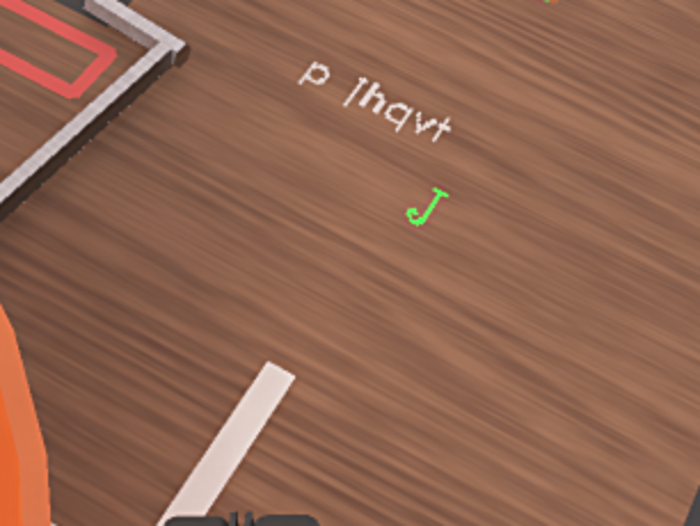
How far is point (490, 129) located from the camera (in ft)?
0.687

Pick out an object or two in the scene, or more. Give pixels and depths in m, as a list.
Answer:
- hex key (88, 120): 0.198 m

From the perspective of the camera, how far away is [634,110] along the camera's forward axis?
215mm

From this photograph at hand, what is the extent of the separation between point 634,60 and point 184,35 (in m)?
0.096

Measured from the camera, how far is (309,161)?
20.2cm

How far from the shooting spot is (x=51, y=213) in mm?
192

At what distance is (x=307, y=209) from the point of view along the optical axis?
197mm

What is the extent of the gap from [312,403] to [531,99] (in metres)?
0.082

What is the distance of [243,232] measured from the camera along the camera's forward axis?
7.60 inches

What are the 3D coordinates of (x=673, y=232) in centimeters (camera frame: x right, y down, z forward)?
(6.3, -0.6, 20.0)

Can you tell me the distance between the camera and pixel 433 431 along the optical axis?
17.6cm

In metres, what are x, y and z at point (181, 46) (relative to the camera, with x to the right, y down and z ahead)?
(-0.034, -0.043, 0.208)

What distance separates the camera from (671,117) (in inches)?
8.44
